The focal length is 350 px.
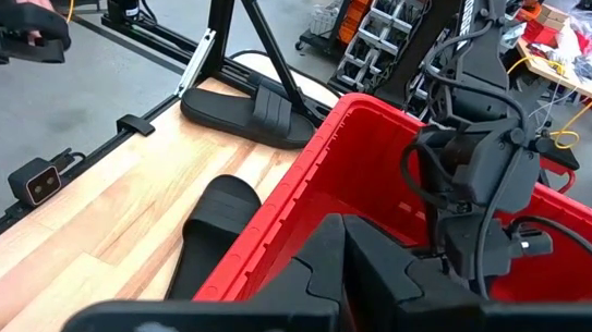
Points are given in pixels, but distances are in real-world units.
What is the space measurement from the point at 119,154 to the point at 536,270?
69.1 centimetres

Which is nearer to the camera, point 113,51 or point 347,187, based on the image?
point 347,187

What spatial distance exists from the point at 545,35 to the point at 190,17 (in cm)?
237.8

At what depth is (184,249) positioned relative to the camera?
46.5 cm

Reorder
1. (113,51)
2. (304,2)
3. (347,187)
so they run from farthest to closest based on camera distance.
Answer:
(304,2) → (113,51) → (347,187)

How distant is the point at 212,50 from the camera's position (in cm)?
73.8

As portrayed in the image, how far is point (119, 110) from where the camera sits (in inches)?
72.36

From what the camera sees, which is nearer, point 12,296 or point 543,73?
point 12,296

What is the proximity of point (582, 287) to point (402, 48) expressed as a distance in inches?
18.23

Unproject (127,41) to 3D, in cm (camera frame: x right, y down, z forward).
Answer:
(-108.0, -79.6, 227.6)

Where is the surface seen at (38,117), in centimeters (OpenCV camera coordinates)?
(-119.5, -22.8, 165.7)

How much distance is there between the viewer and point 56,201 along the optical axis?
48.8 cm

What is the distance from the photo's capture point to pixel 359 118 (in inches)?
20.98

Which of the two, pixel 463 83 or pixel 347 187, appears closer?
pixel 463 83

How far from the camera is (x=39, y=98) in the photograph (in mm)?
1739

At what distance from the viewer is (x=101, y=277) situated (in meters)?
0.439

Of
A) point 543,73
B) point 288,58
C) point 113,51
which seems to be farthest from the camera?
point 288,58

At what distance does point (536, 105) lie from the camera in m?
2.473

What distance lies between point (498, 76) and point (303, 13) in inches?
129.50

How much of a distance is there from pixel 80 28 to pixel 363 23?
5.827ft

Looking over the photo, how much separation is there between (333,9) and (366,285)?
3.031 meters

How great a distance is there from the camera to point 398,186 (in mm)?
571

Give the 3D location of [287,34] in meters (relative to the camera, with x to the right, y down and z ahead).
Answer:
(-0.070, -1.106, 2.959)
